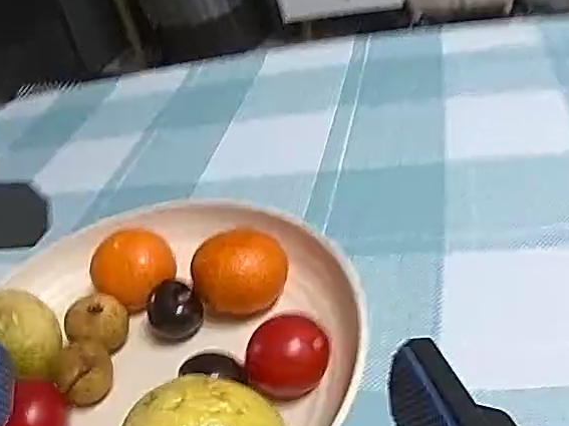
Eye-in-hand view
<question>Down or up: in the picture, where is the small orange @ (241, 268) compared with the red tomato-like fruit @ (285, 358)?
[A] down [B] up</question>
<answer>B</answer>
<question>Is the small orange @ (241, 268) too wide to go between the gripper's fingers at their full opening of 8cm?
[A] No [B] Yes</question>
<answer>A</answer>
